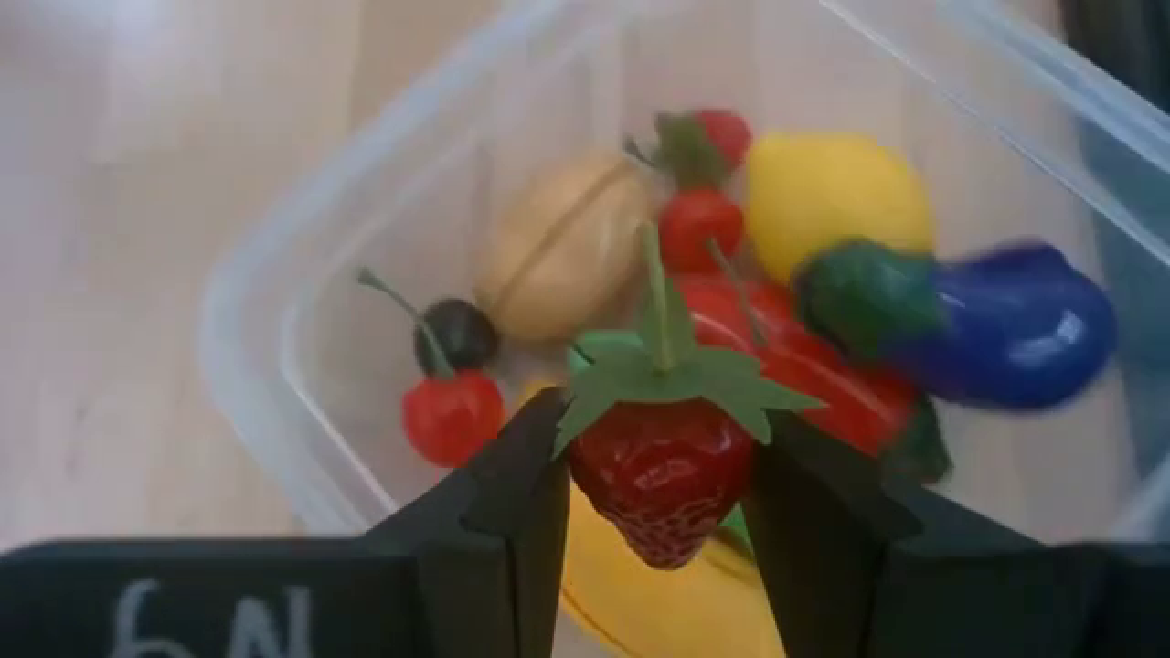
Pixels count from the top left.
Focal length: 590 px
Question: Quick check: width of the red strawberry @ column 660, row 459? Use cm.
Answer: approx. 2.3 cm

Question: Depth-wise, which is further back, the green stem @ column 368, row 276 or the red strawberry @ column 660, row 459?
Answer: the green stem

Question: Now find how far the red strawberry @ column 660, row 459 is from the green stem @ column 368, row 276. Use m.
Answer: approx. 0.137 m

